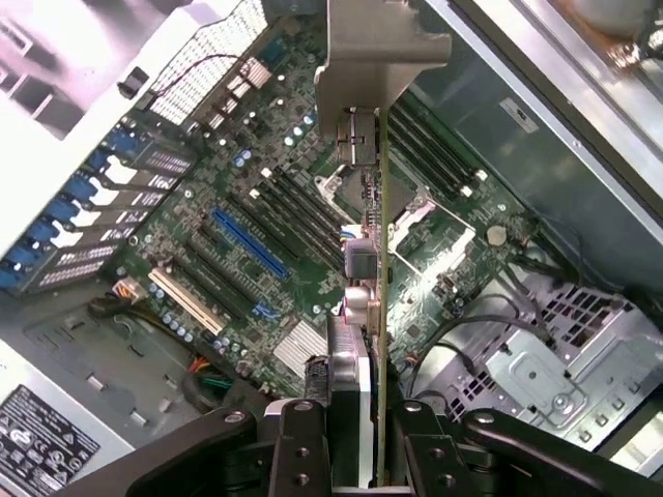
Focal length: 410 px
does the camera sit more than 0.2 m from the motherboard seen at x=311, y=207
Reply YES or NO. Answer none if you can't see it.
YES.

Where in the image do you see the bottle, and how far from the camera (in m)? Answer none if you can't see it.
none

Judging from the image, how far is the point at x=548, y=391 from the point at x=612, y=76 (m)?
0.317 m.

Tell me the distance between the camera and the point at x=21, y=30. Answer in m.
0.367 m.

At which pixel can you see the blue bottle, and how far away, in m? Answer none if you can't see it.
none

